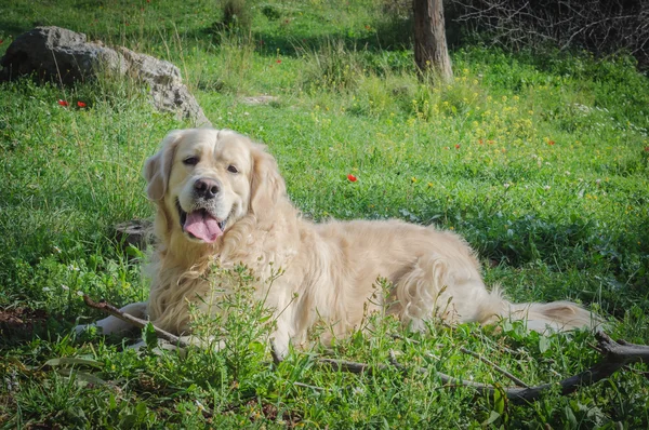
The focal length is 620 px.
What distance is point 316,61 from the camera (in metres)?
12.4

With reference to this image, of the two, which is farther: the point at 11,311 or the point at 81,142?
the point at 81,142

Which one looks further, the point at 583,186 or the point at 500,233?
the point at 583,186

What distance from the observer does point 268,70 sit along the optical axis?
538 inches

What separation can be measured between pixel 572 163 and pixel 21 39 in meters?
7.99

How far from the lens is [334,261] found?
3.91 metres

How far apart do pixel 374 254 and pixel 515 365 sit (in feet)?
3.84

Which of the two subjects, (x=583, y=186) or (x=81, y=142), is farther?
(x=583, y=186)

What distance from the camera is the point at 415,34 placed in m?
12.8

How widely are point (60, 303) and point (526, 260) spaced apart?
3582 millimetres

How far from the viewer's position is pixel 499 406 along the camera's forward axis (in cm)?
266

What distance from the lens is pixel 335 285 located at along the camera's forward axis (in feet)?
12.6

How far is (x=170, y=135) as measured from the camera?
3762mm

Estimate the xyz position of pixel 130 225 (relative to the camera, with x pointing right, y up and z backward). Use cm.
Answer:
(-149, -8, -477)

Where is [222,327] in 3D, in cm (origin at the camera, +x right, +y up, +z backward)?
(-51, -57, -312)

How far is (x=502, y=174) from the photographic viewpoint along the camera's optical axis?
7.55 m

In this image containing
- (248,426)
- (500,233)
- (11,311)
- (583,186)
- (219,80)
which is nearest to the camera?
(248,426)

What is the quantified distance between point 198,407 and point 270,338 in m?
0.48

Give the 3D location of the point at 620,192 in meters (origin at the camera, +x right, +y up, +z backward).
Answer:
(3.44, 0.26, -7.24)

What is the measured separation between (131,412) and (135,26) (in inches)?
575

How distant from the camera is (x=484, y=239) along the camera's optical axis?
529 cm

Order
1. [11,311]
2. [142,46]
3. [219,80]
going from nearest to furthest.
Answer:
[11,311] → [142,46] → [219,80]

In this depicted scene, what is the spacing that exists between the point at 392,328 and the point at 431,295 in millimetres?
853
